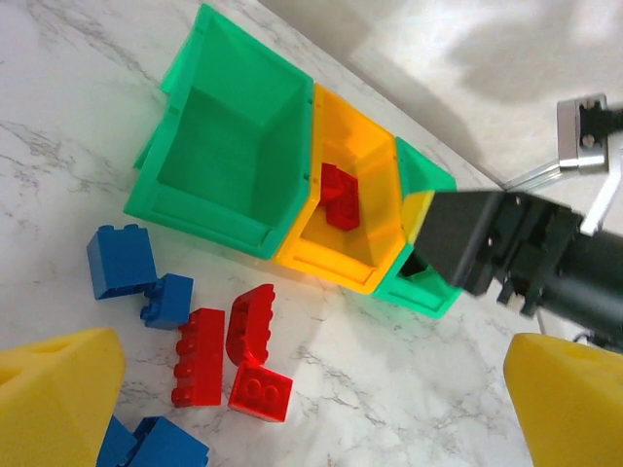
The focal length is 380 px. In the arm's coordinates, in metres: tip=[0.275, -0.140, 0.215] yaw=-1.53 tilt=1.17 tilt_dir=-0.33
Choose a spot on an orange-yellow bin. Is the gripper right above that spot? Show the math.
Orange-yellow bin: at (329, 253)
Where the gripper would land: (98, 402)
Offset right in the image ~ 0.149 m
Offset up in the image ~ 0.132 m
Image right, in the arm's axes = (cos(yaw), sin(yaw)) = (cos(-1.53), sin(-1.53)) = (0.041, -0.999)
Image up, in the arm's axes = (-sin(yaw), cos(yaw)) = (0.999, 0.041)
Move = offset right * image right + offset up * image up = 0.149 * (0.041, -0.999) + 0.132 * (0.999, 0.041) = (0.138, -0.143) m
Goal = tip + move = (0.275, -0.140) + (0.138, -0.143) = (0.413, -0.283) m
Length of the move = sqrt(0.138**2 + (-0.143)**2) = 0.199 m
Lined up (within 0.02 m)? 0.199 >= 0.02, so no
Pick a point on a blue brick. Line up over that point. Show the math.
Blue brick: at (122, 265)
Where the gripper would land: (98, 402)
Offset right in the image ~ -0.014 m (as if seen from straight overhead; perspective puts the point's pixel right of the landing spot)
Offset up in the image ~ 0.078 m
Image right, in the arm's axes = (cos(yaw), sin(yaw)) = (cos(-1.53), sin(-1.53)) = (0.041, -0.999)
Image up, in the arm's axes = (-sin(yaw), cos(yaw)) = (0.999, 0.041)
Move = offset right * image right + offset up * image up = -0.014 * (0.041, -0.999) + 0.078 * (0.999, 0.041) = (0.077, 0.017) m
Goal = tip + move = (0.275, -0.140) + (0.077, 0.017) = (0.352, -0.123) m
Length of the move = sqrt(0.077**2 + 0.017**2) = 0.079 m
Lined up before moving (within 0.02 m)? 0.079 >= 0.02, so no
